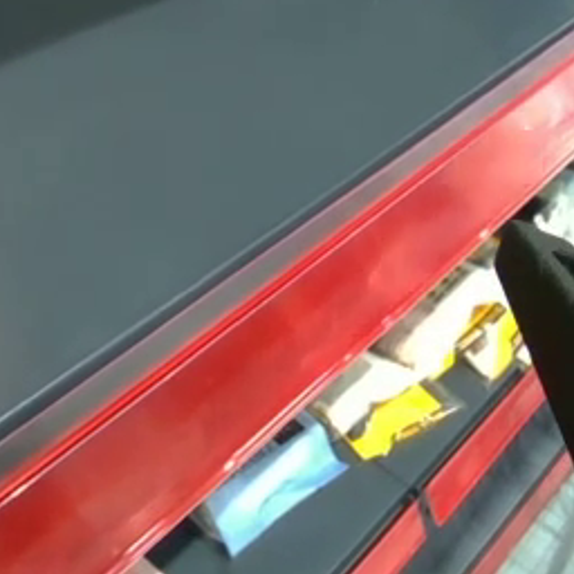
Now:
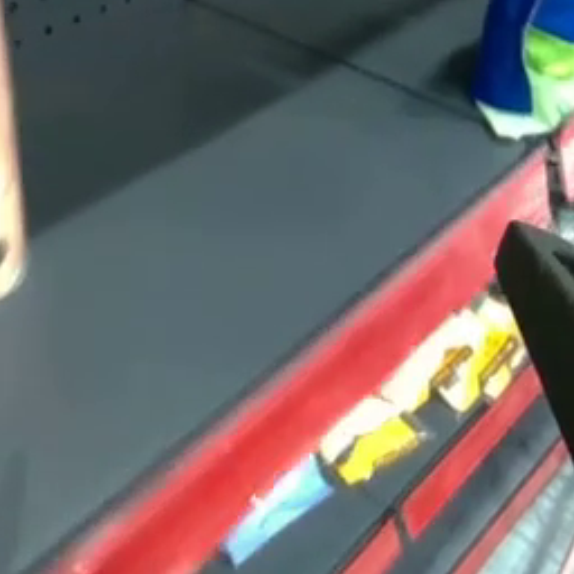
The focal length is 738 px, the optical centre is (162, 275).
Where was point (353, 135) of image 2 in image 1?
out of view
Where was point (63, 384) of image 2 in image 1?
out of view
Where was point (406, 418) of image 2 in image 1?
[429, 385]
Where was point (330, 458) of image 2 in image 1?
[342, 429]
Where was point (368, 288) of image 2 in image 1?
[417, 142]
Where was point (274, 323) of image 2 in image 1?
[283, 185]
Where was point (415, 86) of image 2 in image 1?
out of view
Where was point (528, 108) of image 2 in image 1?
out of view
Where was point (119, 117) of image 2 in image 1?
out of view
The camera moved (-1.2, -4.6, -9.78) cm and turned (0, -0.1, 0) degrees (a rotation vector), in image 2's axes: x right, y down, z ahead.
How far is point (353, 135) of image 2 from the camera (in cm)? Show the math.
Same point in image 1: out of view, so can't triangulate
Depth: about 40.4 cm
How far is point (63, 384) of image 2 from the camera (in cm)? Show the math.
Same point in image 1: out of view, so can't triangulate
Depth: about 29.0 cm
